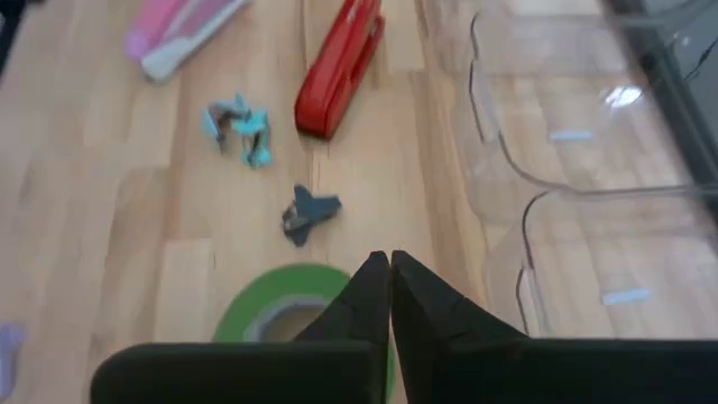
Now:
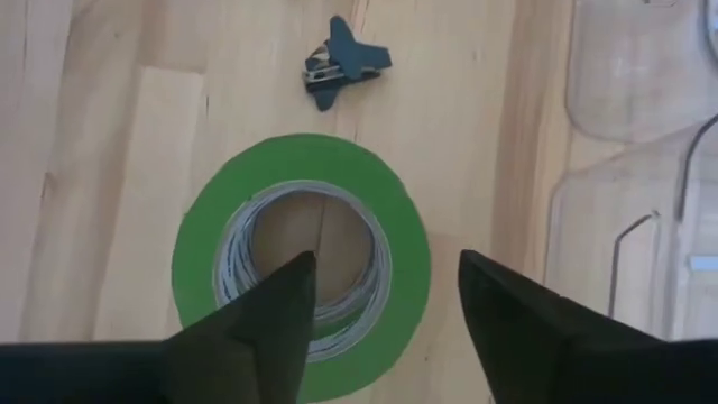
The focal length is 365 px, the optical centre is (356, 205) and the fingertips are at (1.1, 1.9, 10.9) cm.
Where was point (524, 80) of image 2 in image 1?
[438, 194]
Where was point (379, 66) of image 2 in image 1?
[333, 210]
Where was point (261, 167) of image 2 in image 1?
[262, 292]
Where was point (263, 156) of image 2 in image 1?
[261, 284]
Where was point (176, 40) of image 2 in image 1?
[188, 218]
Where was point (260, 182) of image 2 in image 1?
[262, 303]
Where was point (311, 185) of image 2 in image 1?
[300, 299]
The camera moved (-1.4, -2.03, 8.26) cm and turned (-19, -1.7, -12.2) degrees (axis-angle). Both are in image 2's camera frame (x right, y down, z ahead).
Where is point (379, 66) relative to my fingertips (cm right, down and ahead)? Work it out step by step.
Same point in image 1: (333, 210)
Lens distortion: small
With the camera's turn undone = (333, 210) rotated by (19, 1.7, 12.2) degrees = (356, 82)
Shift in x = 356 − 379 = -23 px
Pixels from centre = 356 − 356 = 0 px
Depth = (focal length × move right − pixels from centre × move ahead) / shift = (365 × (-1.4) − 0 × 8.26) / (-23) = (-511 − 0) / (-23) = -511 / (-23) = 22.2 cm
Right of the camera = (x − centre x) × depth / focal length = (379 − 356) × 22.2 / 365 = 1.4 cm
Down from the camera = (y − centre y) × depth / focal length = (66 − 205) × 22.2 / 365 = -8.5 cm
From the fingertips = (right, down, depth) − fingertips = (1.4, -8.5, 22.2) − (1.1, 1.9, 10.9) = (0.3, -10.4, 11.3) cm
If I closed now, would that point be between the fingertips? no
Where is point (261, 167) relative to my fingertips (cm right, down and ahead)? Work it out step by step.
Same point in image 1: (262, 292)
Lens distortion: small
With the camera's turn undone = (262, 292) rotated by (19, 1.7, 12.2) degrees = (272, 150)
Shift in y = 150 − 167 = -17 px
Pixels from centre = 150 − 205 = -55 px
Depth = (focal length × move down − pixels from centre × move ahead) / shift = (365 × (-2.03) − (-55) × 8.26) / (-17) = (-740.95 − (-454.3)) / (-17) = -286.65 / (-17) = 16.9 cm
Right of the camera = (x − centre x) × depth / focal length = (261 − 356) × 16.9 / 365 = -4.4 cm
Down from the camera = (y − centre y) × depth / focal length = (167 − 205) × 16.9 / 365 = -1.8 cm
From the fingertips = (right, down, depth) − fingertips = (-4.4, -1.8, 16.9) − (1.1, 1.9, 10.9) = (-5.5, -3.7, 6.0) cm
If I closed now, would that point be between the fingertips? no
